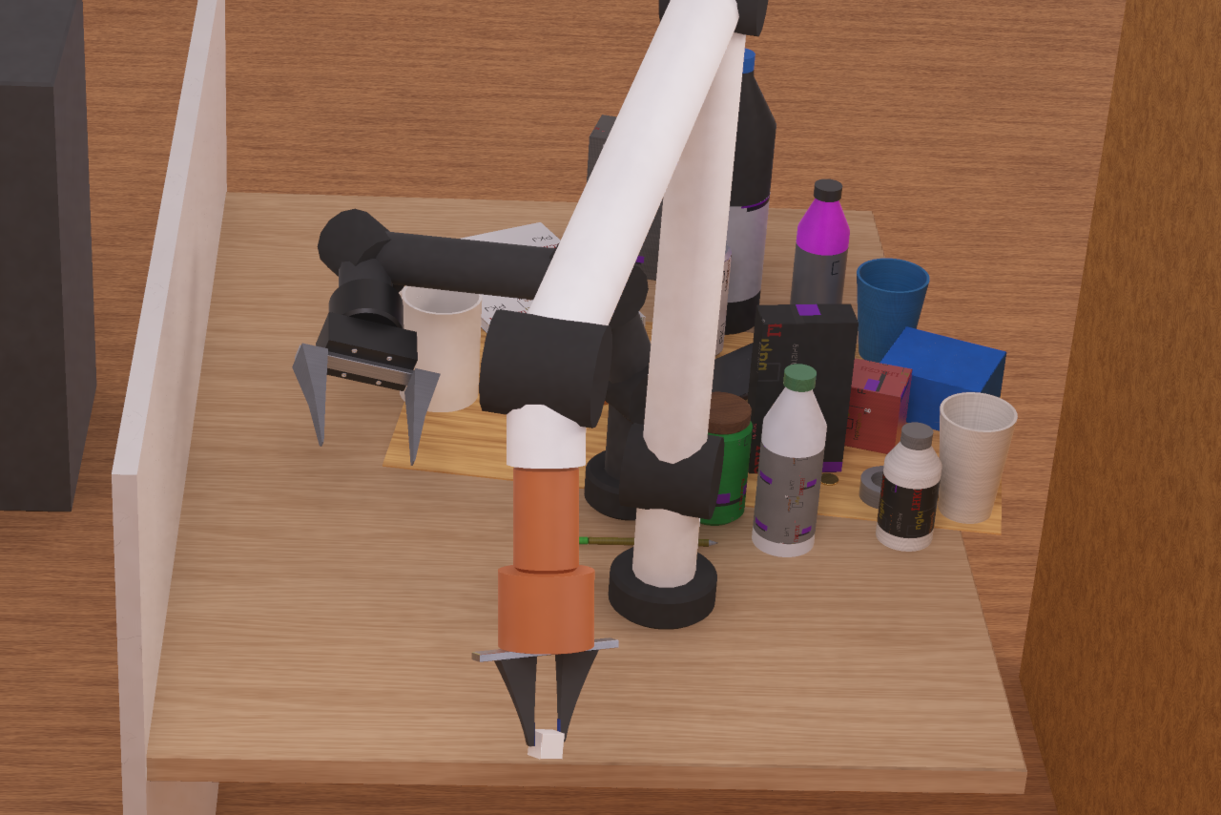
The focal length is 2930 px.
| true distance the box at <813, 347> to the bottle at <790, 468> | 16cm |
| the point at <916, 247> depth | 486cm |
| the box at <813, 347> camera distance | 285cm |
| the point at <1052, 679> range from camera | 362cm |
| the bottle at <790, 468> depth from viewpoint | 275cm |
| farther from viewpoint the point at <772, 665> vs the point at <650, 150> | the point at <772, 665> |
